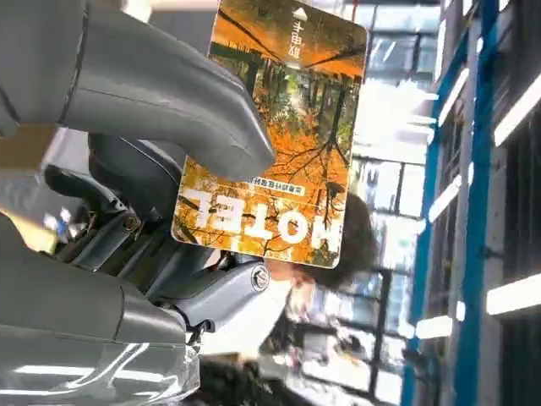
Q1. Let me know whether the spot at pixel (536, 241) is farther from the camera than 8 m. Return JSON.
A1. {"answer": false}

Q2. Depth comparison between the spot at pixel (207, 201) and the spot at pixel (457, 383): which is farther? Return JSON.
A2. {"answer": "spot at pixel (457, 383)"}

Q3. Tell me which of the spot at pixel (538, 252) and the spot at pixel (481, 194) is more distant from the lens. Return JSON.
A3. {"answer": "spot at pixel (481, 194)"}

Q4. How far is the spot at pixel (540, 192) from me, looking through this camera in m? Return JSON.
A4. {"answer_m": 3.33}

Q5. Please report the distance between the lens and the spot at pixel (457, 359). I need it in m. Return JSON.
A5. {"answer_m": 3.79}

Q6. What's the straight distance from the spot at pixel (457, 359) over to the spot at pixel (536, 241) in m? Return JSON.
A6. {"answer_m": 1.41}

